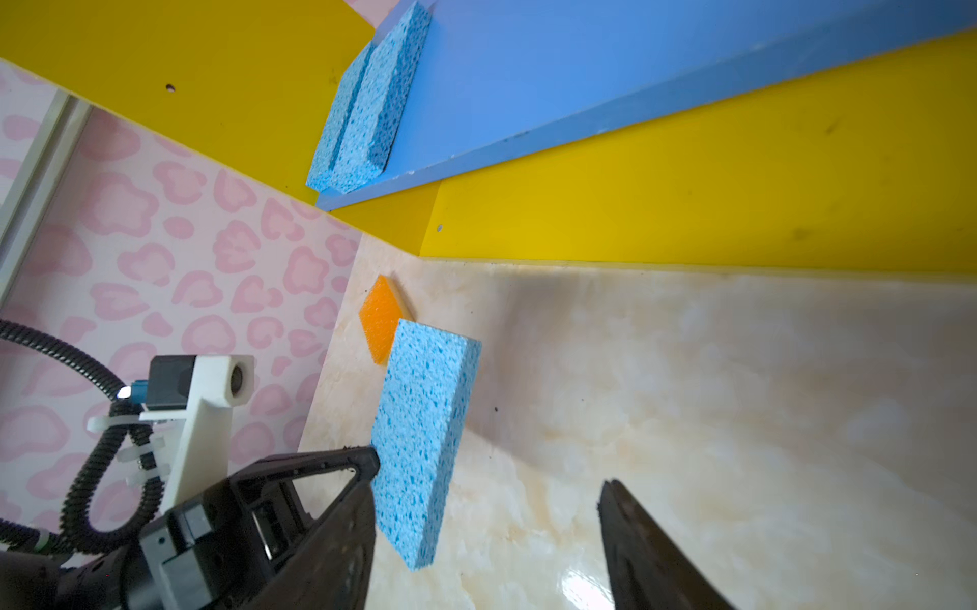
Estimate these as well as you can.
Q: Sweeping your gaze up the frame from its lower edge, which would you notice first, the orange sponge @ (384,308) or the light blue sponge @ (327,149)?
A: the orange sponge
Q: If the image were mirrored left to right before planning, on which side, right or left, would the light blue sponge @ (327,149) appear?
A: right
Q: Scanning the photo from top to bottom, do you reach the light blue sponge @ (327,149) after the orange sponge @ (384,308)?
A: no
